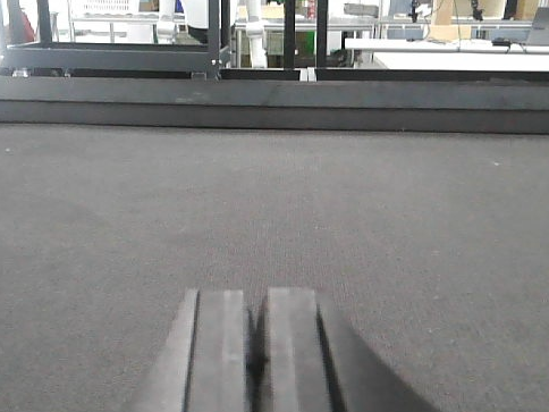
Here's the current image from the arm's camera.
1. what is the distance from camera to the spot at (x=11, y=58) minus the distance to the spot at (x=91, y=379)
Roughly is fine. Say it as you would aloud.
One hundred twenty-six centimetres
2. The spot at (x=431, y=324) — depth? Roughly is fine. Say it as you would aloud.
Forty-two centimetres
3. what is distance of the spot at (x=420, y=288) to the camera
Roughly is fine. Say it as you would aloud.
Forty-seven centimetres
